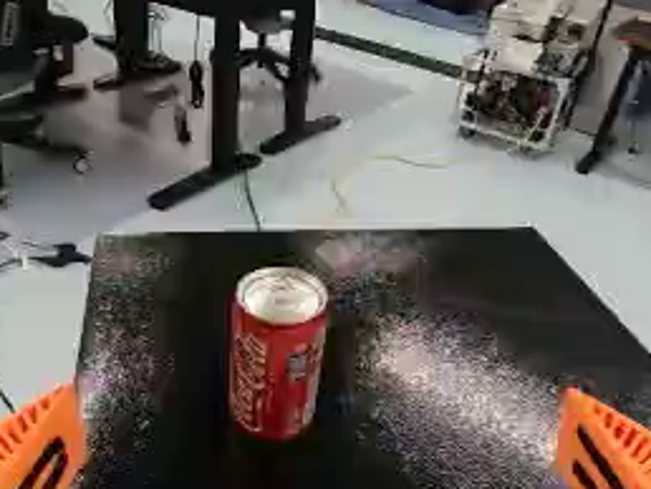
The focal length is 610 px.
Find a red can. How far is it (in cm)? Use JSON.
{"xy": [281, 303], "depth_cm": 35.6}
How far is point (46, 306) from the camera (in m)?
1.67
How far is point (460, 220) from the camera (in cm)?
239.7
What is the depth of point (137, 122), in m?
2.82
